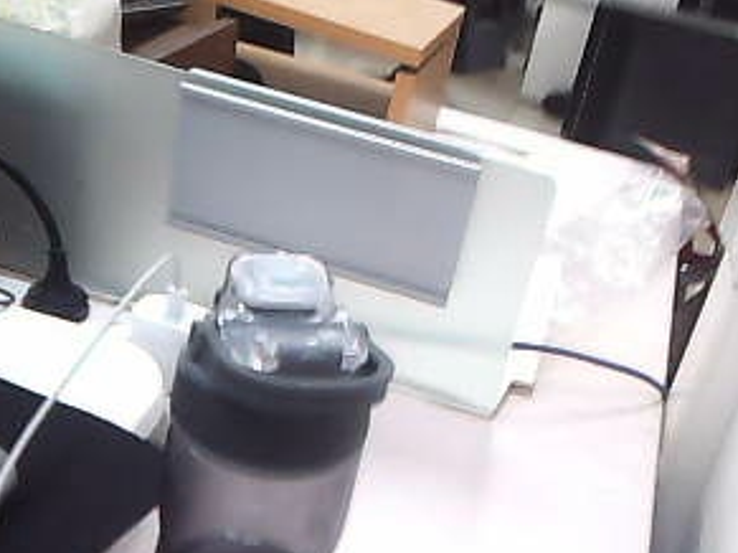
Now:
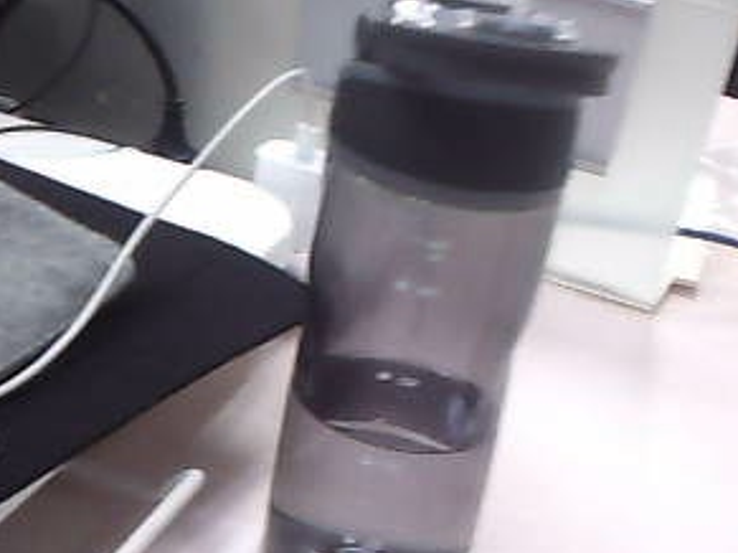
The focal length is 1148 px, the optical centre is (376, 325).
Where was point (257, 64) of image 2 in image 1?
[135, 200]
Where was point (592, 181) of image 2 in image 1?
[432, 312]
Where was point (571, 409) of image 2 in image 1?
[408, 533]
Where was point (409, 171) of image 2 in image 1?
[231, 452]
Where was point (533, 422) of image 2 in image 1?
[374, 550]
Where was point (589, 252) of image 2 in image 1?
[435, 365]
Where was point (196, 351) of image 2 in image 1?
[70, 549]
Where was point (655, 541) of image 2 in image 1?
out of view
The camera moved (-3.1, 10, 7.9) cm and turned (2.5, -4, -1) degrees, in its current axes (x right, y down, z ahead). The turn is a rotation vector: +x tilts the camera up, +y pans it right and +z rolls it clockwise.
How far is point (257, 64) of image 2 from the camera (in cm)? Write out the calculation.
Same point in image 1: (135, 200)
Lens distortion: small
Without the rotation = (135, 200) rotated by (-2.5, 4, 1) degrees = (220, 248)
Parallax in y = 248 - 64 = 184 px
Pixels from centre = 248 - 325 = -77 px
Depth = (focal length × move down - pixels from centre × move ahead) / parallax = (1148 × 10 - (-77) × 7.9) / 184 = (11480 - (-608.3)) / 184 = 12088.3 / 184 = 65.7 cm
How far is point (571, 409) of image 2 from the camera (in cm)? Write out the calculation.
Same point in image 1: (408, 533)
Lens distortion: small
Without the rotation = (408, 533) rotated by (-2.5, 4, 1) degrees = (485, 587)
Parallax in y = 587 - 409 = 178 px
Pixels from centre = 587 - 325 = 262 px
Depth = (focal length × move down - pixels from centre × move ahead) / parallax = (1148 × 10 - 262 × 7.9) / 178 = (11480 - 2069.8) / 178 = 9410.2 / 178 = 52.9 cm
